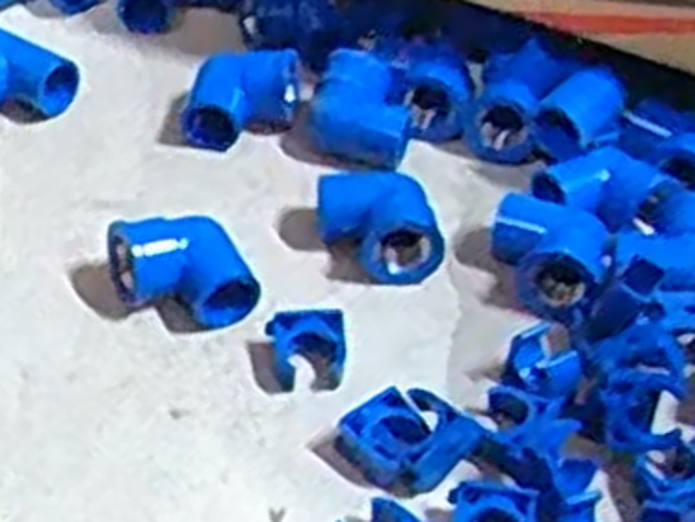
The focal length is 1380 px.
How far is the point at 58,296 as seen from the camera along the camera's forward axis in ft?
1.744

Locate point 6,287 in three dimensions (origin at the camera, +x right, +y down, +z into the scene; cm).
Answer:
(-13.0, 1.0, 53.1)

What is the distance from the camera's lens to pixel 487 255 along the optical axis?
21.78 inches

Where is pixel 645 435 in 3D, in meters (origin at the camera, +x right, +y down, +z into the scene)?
(0.104, 0.061, 0.476)

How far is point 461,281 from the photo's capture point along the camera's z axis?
0.548 m

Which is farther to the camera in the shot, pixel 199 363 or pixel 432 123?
pixel 432 123

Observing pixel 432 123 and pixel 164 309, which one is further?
pixel 432 123

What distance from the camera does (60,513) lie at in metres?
0.460

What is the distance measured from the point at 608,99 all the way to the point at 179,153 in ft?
0.607

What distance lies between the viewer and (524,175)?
0.575 meters

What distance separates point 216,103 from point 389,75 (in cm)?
7.8

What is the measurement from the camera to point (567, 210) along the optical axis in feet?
1.762

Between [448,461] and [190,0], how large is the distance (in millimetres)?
293

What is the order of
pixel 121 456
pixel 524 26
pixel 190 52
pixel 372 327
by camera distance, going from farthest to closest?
1. pixel 190 52
2. pixel 524 26
3. pixel 372 327
4. pixel 121 456

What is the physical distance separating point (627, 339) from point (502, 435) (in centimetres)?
6.5

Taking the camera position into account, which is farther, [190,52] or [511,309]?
[190,52]

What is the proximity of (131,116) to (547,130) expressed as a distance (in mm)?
183

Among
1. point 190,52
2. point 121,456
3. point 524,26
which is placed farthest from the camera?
point 190,52

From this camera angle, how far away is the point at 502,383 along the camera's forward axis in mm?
500

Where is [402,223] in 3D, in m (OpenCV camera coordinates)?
(0.021, -0.014, 0.533)

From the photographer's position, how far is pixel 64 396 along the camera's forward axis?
491 mm

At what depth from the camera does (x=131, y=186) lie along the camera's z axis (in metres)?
0.573

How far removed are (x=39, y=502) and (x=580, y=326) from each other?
205 millimetres
